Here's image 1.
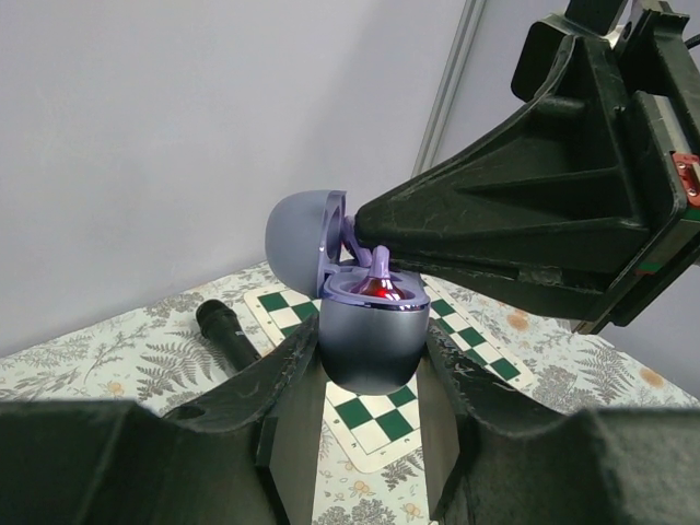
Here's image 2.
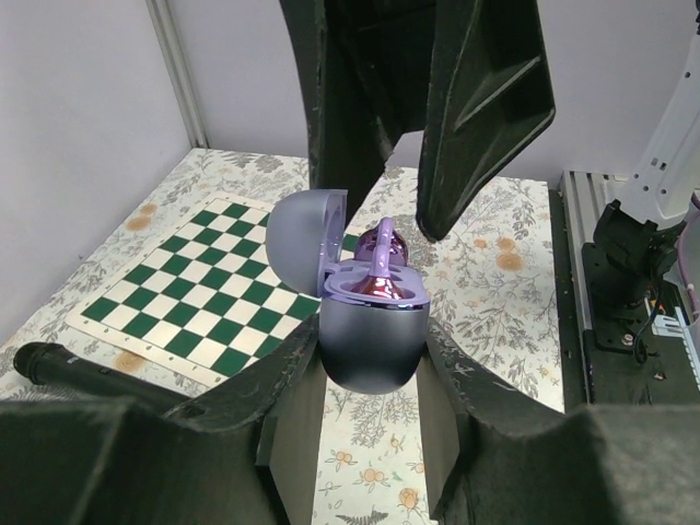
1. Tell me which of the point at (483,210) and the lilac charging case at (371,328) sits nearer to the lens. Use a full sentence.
Comparing the point at (483,210) with the lilac charging case at (371,328), the nearer to the camera is the lilac charging case at (371,328).
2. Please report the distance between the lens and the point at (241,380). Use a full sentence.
The distance between the lens and the point at (241,380) is 92 mm.
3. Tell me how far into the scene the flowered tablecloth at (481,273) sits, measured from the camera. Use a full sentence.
The flowered tablecloth at (481,273) sits 673 mm from the camera.
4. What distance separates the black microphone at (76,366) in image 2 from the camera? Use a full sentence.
The image puts the black microphone at (76,366) in image 2 at a depth of 552 mm.
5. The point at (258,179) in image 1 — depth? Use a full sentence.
Measured from the camera, the point at (258,179) in image 1 is 701 mm away.
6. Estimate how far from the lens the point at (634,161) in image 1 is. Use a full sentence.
The point at (634,161) in image 1 has a depth from the camera of 133 mm.
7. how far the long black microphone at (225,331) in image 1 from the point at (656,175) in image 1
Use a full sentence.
The long black microphone at (225,331) in image 1 and the point at (656,175) in image 1 sit about 552 mm from each other.
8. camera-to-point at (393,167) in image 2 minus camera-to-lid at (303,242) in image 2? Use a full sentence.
From the viewpoint, the point at (393,167) in image 2 is farther than the lid at (303,242) in image 2 by approximately 784 mm.
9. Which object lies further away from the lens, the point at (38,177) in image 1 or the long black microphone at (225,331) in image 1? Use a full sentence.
As for the point at (38,177) in image 1 and the long black microphone at (225,331) in image 1, the farther away is the long black microphone at (225,331) in image 1.
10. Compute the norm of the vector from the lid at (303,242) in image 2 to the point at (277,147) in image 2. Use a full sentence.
A string stretched from the lid at (303,242) in image 2 to the point at (277,147) in image 2 would measure 908 mm.
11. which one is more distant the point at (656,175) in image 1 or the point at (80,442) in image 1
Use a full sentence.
For the point at (656,175) in image 1 versus the point at (80,442) in image 1, the deeper object is the point at (656,175) in image 1.
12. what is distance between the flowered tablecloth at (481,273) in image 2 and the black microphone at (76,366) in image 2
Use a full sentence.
The Euclidean distance from the flowered tablecloth at (481,273) in image 2 to the black microphone at (76,366) in image 2 measures 529 mm.
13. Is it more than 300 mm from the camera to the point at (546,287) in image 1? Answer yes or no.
no
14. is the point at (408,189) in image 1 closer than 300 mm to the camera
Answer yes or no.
yes
